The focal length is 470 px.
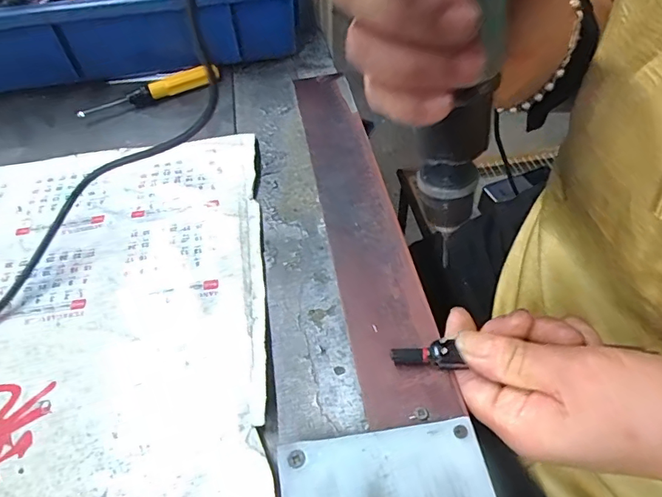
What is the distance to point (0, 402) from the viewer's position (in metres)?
0.254

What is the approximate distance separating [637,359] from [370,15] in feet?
0.569

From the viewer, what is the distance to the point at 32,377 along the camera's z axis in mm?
262

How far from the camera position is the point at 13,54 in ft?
1.357

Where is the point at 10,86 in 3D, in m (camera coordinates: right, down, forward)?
(-0.300, -0.152, 0.440)

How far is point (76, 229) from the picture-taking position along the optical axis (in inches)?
13.12

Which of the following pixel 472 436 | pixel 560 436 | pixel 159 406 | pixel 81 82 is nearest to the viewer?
pixel 560 436

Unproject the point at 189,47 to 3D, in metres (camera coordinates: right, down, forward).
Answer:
(-0.129, -0.182, 0.427)

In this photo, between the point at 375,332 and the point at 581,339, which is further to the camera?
the point at 375,332

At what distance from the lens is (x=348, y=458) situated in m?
0.220

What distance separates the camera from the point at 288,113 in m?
0.405

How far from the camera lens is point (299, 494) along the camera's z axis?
21.2 centimetres

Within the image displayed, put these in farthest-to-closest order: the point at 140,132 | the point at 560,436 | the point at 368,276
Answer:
the point at 140,132 → the point at 368,276 → the point at 560,436

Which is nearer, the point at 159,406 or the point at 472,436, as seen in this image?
the point at 472,436

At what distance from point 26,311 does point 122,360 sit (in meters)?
0.082

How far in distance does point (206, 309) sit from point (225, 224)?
0.069 m

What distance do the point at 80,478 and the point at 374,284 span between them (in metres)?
0.183

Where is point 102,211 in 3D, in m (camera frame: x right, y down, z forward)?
(-0.167, -0.027, 0.343)

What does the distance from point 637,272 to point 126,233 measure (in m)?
0.308

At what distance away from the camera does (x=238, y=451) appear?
228 millimetres

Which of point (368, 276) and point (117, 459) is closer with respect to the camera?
point (117, 459)

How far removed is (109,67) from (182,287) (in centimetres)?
26.5

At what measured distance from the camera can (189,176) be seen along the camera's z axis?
0.356 metres
